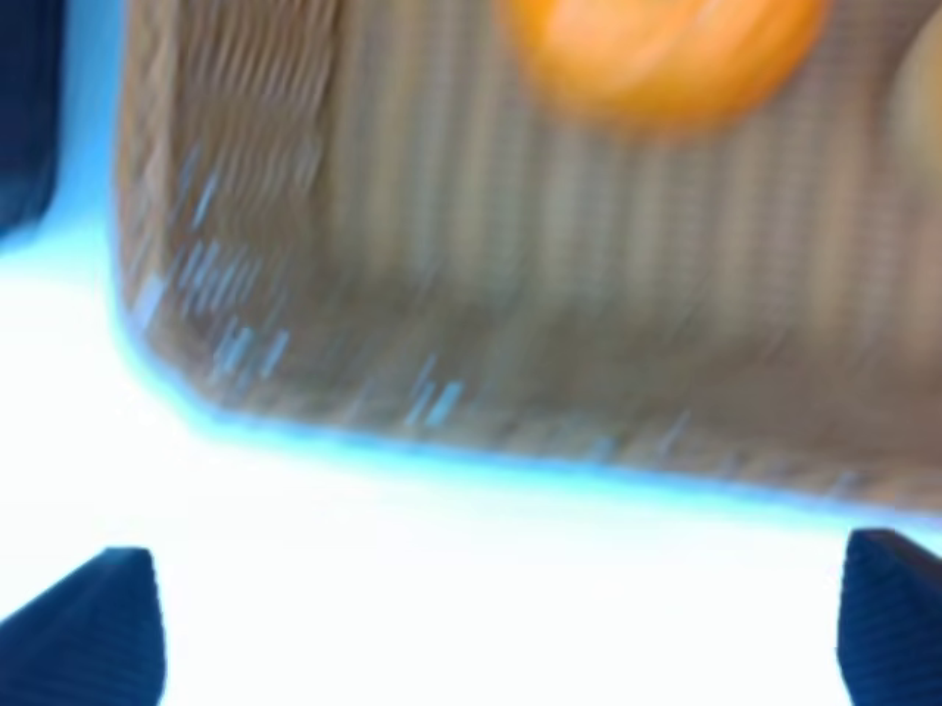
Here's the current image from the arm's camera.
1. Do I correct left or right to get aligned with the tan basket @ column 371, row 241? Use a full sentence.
Aligning the TCP with the tan basket @ column 371, row 241 requires a shift to the left.
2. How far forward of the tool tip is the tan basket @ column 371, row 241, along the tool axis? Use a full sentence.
The tan basket @ column 371, row 241 lies ahead of the gripper tips, along the gripper axis, by 15.3 centimetres.
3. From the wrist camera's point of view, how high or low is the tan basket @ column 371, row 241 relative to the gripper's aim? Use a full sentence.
Relative to where the jaws point in the wrist view, the tan basket @ column 371, row 241 is 0.7 centimetres up.
